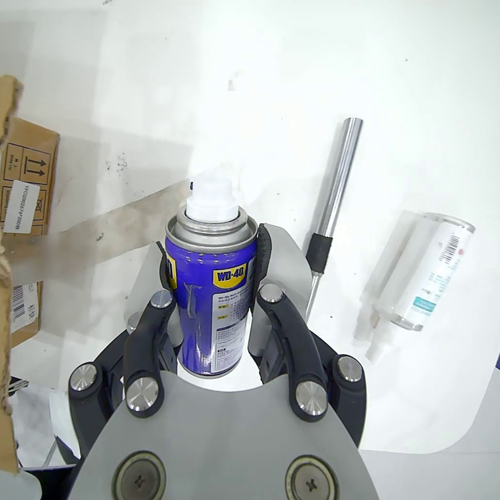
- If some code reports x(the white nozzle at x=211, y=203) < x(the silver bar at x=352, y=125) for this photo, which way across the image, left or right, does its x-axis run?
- Right
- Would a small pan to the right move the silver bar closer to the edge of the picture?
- No
